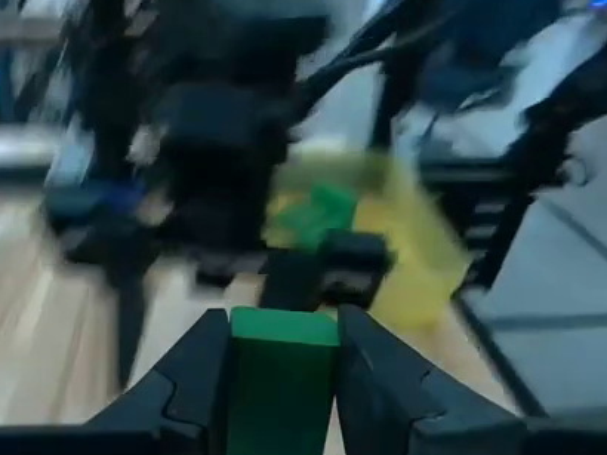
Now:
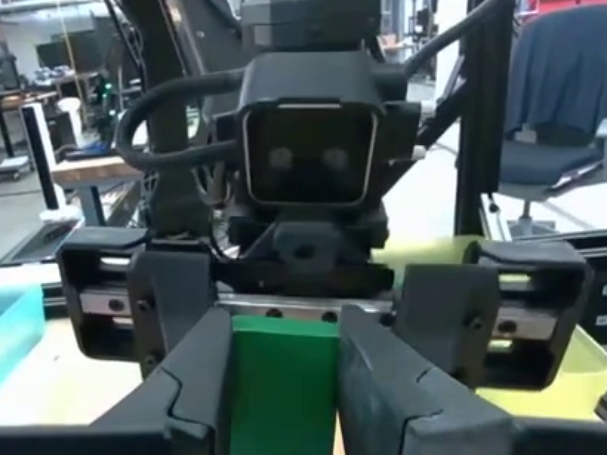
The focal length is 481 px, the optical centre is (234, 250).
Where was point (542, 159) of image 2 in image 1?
[455, 79]
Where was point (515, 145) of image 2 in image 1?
[435, 63]
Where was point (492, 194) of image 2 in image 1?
[402, 116]
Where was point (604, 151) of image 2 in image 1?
[503, 81]
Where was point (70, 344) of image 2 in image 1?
out of view
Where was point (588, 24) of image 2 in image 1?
out of view
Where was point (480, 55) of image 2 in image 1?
out of view
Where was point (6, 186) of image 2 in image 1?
out of view
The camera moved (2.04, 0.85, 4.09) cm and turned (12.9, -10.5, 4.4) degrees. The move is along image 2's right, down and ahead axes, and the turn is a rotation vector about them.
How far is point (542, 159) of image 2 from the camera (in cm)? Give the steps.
In image 1: (455, 79)
Lens distortion: small
Without the rotation = (455, 79) rotated by (-12.9, 10.5, -4.4) degrees = (544, 162)
Shift in y = 162 - 159 = 3 px, too small to triangulate
Depth by eye: about 221.4 cm
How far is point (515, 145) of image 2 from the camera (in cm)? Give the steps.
In image 1: (435, 63)
Lens distortion: small
Without the rotation = (435, 63) rotated by (-12.9, 10.5, -4.4) degrees = (519, 150)
Shift in y = 150 - 145 = 5 px, too small to triangulate
Depth by eye: about 238.5 cm
